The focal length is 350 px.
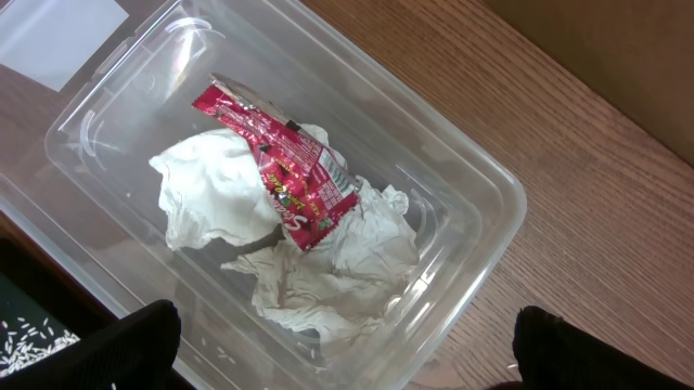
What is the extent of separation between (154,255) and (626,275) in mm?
380

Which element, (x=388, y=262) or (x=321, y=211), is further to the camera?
(x=388, y=262)

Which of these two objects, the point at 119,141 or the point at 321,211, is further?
the point at 119,141

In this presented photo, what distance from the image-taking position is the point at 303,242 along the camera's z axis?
0.245 meters

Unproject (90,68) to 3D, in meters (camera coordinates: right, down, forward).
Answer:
(-0.211, -0.105, 0.286)

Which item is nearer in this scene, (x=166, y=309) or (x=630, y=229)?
(x=166, y=309)

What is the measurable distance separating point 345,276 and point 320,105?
0.463ft

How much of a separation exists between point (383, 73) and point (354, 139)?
0.107 metres

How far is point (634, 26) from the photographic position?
0.779 ft

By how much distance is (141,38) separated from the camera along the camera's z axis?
29.6 cm

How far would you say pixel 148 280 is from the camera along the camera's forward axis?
0.281 metres

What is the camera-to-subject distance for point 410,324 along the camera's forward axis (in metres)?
0.276

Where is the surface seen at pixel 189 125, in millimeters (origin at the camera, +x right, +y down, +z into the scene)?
(-132, -59, 293)

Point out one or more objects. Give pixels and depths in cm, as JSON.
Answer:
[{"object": "red wrapper", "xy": [280, 166], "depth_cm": 25.6}]

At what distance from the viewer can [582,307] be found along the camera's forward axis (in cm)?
27.9

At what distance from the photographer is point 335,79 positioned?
0.287 m

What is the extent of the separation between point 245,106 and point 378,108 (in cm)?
10.6

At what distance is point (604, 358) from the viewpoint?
0.214 ft
